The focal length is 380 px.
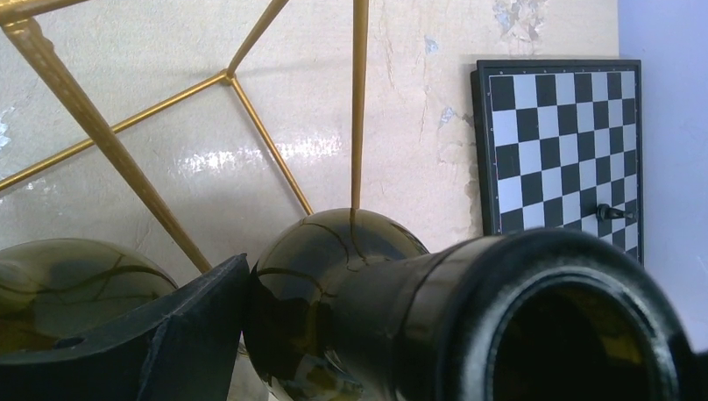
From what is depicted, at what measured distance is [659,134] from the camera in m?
0.509

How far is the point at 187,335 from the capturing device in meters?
0.094

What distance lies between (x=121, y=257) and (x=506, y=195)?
0.365 metres

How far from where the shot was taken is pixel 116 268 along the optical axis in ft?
0.394

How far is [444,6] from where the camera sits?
369 mm

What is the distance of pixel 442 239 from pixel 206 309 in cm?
31.4

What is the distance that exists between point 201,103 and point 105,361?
243mm

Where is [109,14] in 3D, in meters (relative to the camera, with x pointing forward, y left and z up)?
(0.247, 0.159, 0.121)

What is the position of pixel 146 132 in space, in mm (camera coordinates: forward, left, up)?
(262, 142, 46)

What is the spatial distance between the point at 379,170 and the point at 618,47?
424mm

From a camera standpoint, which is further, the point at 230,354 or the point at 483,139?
the point at 483,139

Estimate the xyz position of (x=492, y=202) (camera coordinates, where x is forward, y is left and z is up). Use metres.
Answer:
(0.390, -0.146, -0.002)

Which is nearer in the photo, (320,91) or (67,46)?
(67,46)

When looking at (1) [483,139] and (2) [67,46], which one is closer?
(2) [67,46]

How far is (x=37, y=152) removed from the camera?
0.775ft

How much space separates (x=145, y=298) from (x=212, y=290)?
3.1 centimetres

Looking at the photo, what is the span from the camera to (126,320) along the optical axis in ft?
0.287

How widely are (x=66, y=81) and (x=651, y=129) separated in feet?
2.149

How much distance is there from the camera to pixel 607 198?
48.9 centimetres

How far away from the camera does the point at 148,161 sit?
10.37 inches

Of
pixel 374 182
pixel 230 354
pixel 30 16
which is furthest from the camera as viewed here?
pixel 374 182

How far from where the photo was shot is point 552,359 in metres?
0.063

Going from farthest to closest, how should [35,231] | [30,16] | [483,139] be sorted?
[483,139] → [35,231] → [30,16]
